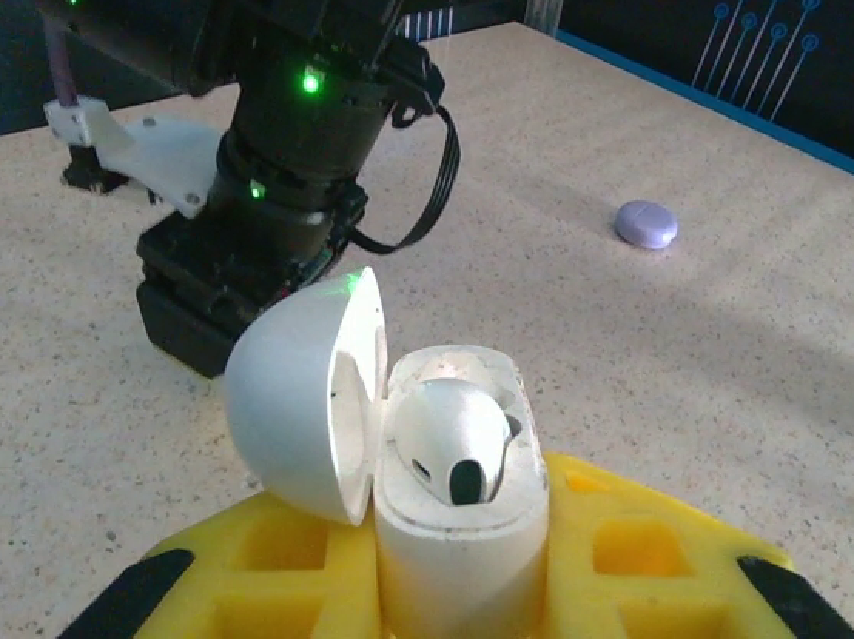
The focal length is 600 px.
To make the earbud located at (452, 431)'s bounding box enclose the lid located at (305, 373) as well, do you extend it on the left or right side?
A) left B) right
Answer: A) left
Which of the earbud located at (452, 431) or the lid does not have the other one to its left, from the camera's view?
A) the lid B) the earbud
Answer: A) the lid
